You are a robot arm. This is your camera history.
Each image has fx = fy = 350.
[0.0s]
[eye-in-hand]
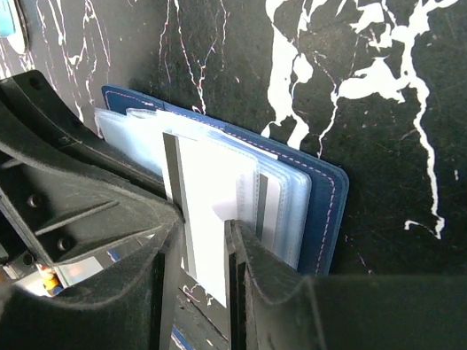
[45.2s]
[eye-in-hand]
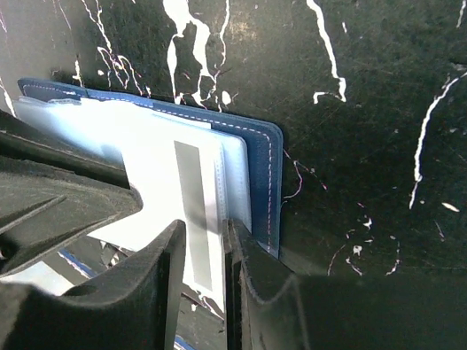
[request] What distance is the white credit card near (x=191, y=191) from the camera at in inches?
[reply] ~5.8 inches.
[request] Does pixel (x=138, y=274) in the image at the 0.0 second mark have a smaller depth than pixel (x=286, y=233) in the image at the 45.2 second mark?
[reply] Yep.
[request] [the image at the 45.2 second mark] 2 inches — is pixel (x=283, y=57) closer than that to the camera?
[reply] Nope.
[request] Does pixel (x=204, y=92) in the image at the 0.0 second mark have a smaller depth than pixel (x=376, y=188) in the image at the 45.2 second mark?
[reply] Nope.
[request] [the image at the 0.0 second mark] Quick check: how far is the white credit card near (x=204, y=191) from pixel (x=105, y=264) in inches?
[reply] ~11.8 inches.
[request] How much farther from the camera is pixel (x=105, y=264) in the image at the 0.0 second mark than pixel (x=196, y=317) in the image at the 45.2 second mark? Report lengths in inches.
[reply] 6.6 inches.
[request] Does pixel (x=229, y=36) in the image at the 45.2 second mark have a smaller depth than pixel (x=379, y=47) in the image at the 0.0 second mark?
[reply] Nope.
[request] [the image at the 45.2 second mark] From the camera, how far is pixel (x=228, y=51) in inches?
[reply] ~4.6 inches.
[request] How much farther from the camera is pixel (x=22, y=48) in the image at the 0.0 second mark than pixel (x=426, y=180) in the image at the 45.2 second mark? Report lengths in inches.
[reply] 8.8 inches.
